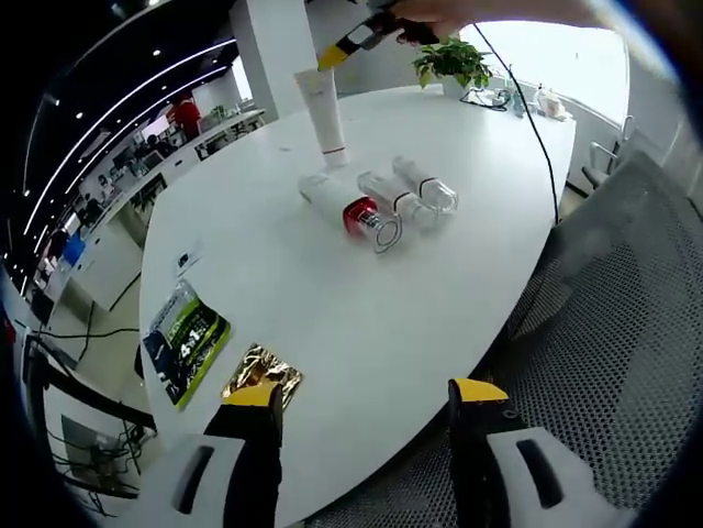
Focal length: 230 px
> What's the extra depth of the point at (358, 407) beyond the point at (220, 443)? Use a full sentence.
The point at (358, 407) sits deeper in the scene than the point at (220, 443), by 96 millimetres.
> Guess how far the point at (198, 266) is from the lens. Use a full sentence.
From the viewpoint of this photo, the point at (198, 266) is 276 millimetres away.
> farther from camera: the point at (519, 402) or the point at (259, 373)? Use a full sentence.
In terms of distance to the camera, between the point at (519, 402) and the point at (259, 373) the larger belongs to the point at (259, 373).
> Find the depth of the point at (245, 155). Use a full sentence.
The point at (245, 155) lies at roughly 569 millimetres from the camera.
> Estimate the camera's range to the point at (347, 461). Use a full sentence.
From where the picture was taken, the point at (347, 461) is about 124 millimetres away.
